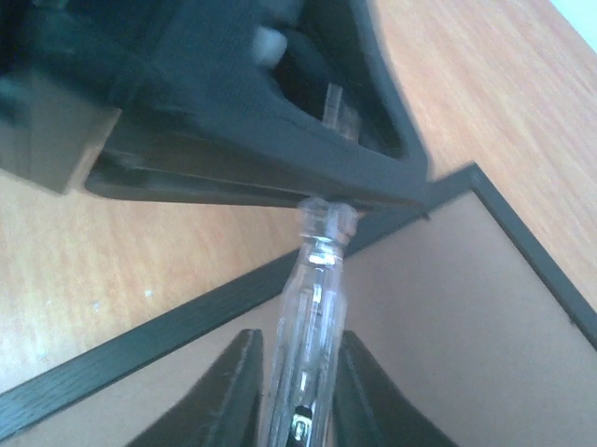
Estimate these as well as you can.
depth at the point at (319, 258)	8 cm
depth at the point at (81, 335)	20 cm
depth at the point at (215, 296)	21 cm
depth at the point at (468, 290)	25 cm
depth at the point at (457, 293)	25 cm
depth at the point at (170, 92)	4 cm
